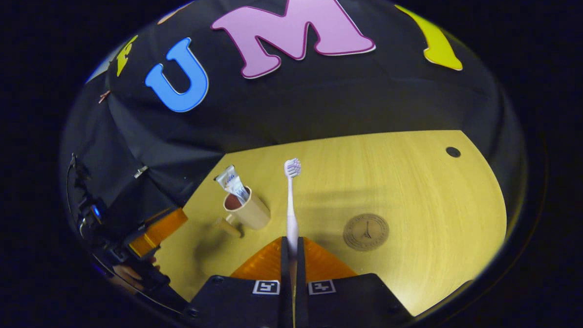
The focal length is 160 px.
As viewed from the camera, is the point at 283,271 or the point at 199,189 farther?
the point at 199,189

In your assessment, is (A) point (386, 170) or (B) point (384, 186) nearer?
(B) point (384, 186)

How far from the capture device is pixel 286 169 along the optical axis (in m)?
0.167

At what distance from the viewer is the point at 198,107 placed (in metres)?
0.471

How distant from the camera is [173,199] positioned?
76.8 centimetres

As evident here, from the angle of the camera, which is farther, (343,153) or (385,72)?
(343,153)

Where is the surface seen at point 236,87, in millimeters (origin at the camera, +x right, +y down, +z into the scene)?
(-164, -264, 404)

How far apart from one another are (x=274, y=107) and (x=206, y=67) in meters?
0.269

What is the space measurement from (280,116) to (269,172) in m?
0.218

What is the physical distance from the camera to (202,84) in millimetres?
385

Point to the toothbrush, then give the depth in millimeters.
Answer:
[291, 205], 149 millimeters

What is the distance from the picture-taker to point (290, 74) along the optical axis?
354 mm

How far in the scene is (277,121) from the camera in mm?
516

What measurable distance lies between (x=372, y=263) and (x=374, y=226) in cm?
8.8

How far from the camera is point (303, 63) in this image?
12.62 inches

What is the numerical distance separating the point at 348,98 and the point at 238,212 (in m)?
0.433

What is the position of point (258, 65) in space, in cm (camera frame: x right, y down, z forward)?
(-8.5, -29.8, 33.5)

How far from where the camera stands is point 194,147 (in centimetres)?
69.7
